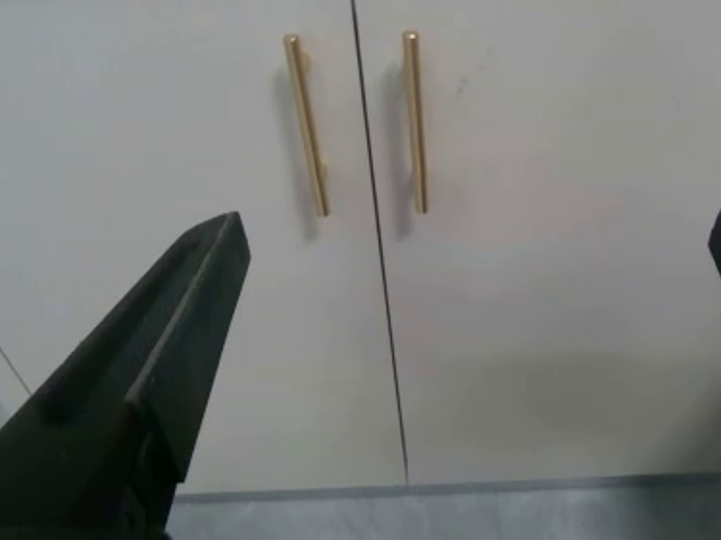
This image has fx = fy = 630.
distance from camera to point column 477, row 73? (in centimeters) 44 centimeters
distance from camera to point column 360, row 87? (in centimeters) 46 centimeters
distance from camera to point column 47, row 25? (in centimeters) 45 centimeters
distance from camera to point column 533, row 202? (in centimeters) 51 centimeters
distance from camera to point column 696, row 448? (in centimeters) 73 centimeters
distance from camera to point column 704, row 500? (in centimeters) 83 centimeters
